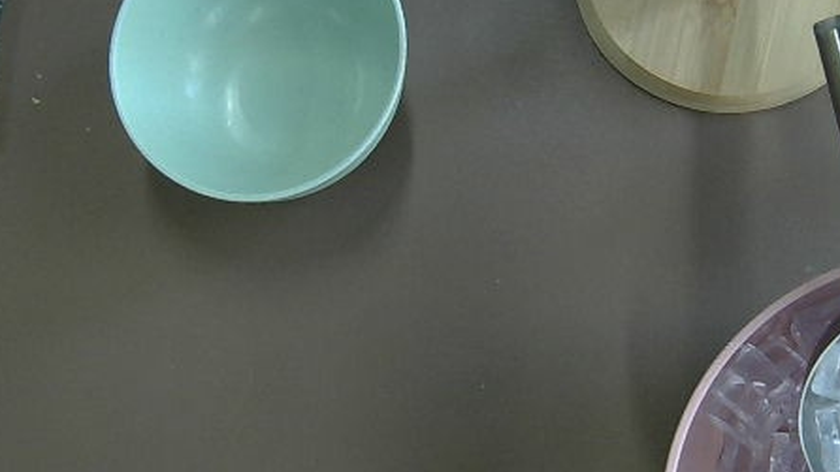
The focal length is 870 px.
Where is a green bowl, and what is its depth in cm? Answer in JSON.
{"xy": [257, 49], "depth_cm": 42.9}
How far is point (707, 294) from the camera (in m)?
0.409
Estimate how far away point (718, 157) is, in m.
0.414
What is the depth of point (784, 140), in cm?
41.3
